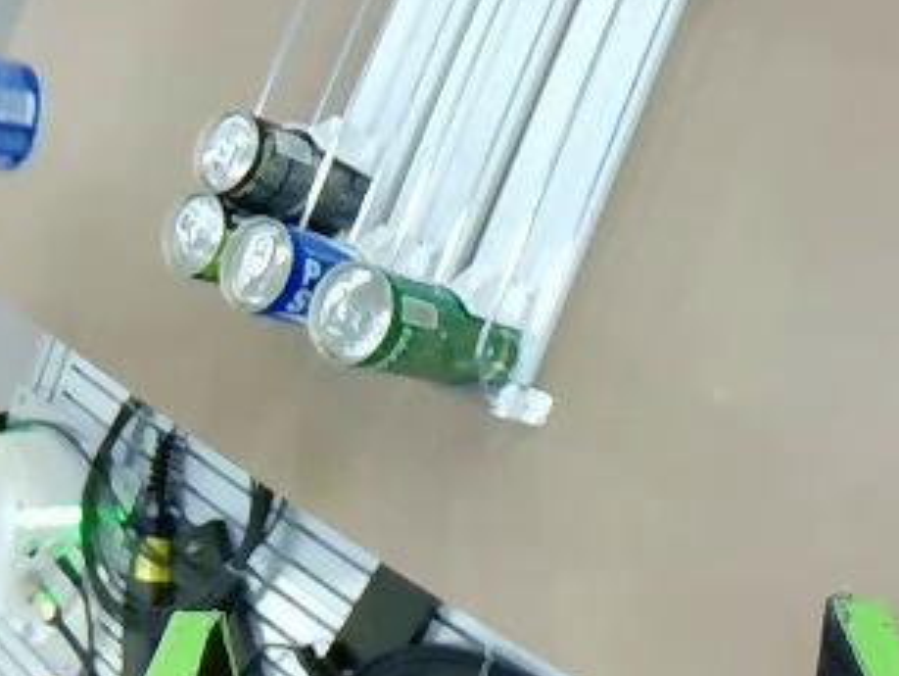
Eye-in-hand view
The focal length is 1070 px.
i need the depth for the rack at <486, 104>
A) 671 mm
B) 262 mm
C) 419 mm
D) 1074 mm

A) 671 mm

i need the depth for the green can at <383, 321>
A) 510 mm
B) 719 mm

A) 510 mm

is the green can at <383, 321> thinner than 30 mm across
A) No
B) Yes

A) No

